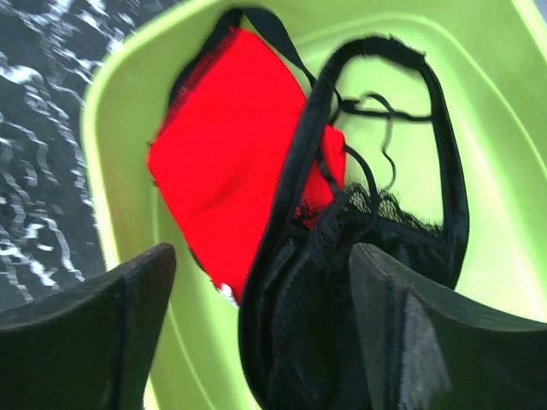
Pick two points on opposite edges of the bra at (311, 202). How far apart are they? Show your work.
True size ≈ 20.1 cm
Endpoints: (195, 256), (454, 138)
Size in the image = √((454 − 195)² + (256 − 138)²) = 285 px
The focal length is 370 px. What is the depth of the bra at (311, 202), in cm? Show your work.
Depth = focal length × true size ÷ size in the image = 370 × 20.1 ÷ 285 = 26.1 cm
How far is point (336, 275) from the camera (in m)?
0.230
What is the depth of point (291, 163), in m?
0.219
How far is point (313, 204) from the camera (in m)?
0.226
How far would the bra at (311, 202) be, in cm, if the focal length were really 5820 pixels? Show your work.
Depth = focal length × true size ÷ size in the image = 5820 × 20.1 ÷ 285 = 410.5 cm
